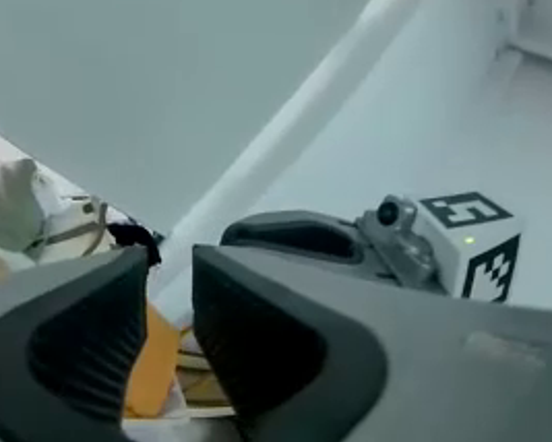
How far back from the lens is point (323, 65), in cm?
119.8 centimetres
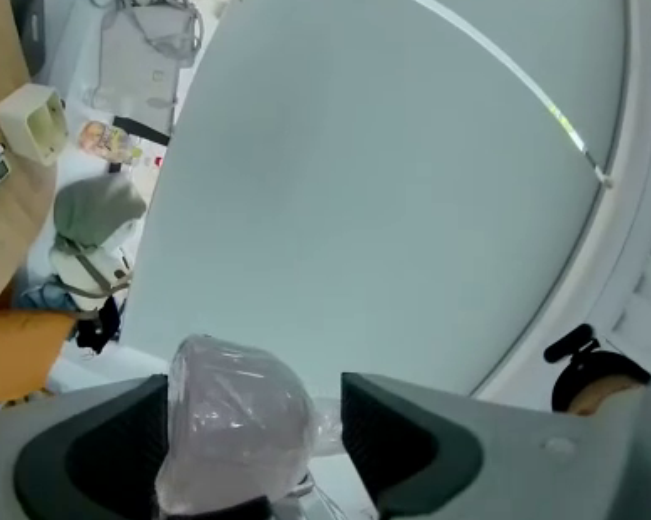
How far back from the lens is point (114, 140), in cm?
51.6 centimetres
